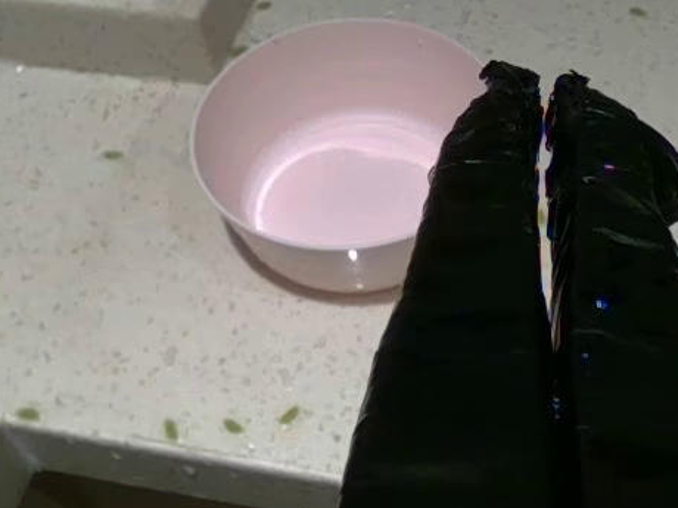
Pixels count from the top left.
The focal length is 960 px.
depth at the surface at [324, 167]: 416 mm.
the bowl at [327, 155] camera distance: 419 mm.
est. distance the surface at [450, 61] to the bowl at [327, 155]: 67 mm.
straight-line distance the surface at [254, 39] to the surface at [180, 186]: 95 mm.
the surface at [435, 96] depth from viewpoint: 406 mm.
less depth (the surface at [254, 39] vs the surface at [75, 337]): The surface at [75, 337].
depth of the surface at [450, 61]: 396 mm.
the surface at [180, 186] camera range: 418 mm.
